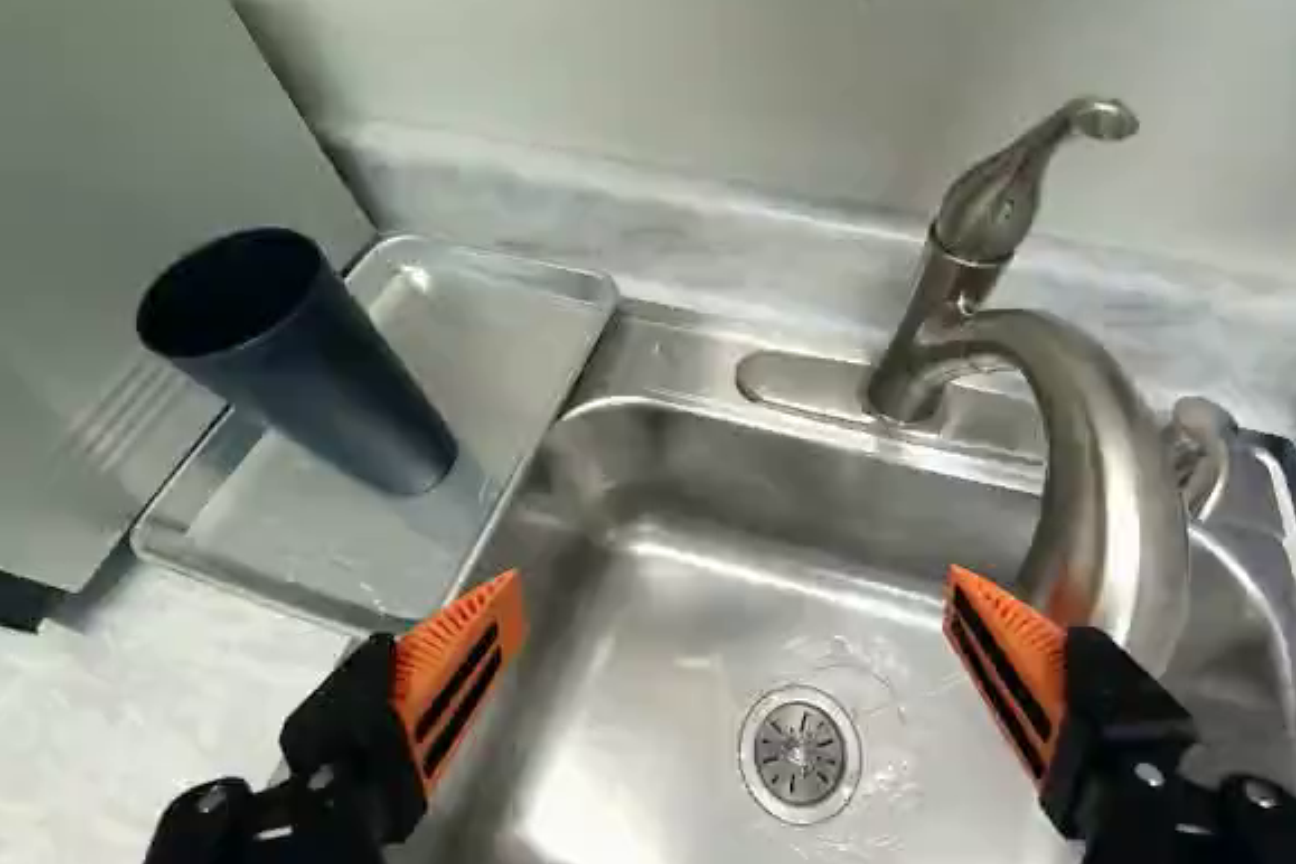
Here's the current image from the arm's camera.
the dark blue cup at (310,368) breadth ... 0.082m
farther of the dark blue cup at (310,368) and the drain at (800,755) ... The drain
